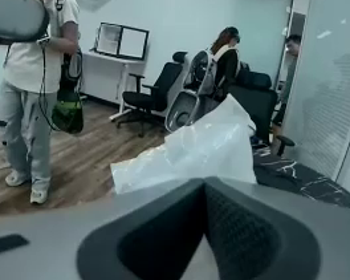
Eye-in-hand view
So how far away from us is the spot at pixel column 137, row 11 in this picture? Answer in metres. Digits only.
2.773
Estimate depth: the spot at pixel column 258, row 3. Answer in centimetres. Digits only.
218.1
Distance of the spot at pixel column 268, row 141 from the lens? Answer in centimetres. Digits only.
167.9
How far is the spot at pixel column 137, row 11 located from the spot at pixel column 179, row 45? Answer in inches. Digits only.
38.1
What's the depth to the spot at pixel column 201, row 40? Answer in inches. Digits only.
102.9
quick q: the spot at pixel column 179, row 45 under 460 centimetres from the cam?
Yes
